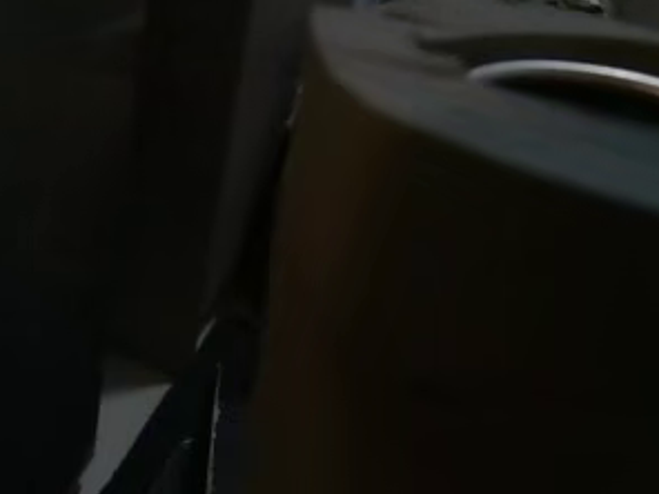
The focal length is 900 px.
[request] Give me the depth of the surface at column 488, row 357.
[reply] ~2.7 in.
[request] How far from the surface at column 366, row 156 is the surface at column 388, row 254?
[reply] ~0.3 in.
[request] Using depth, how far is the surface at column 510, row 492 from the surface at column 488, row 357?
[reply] ~0.5 in.
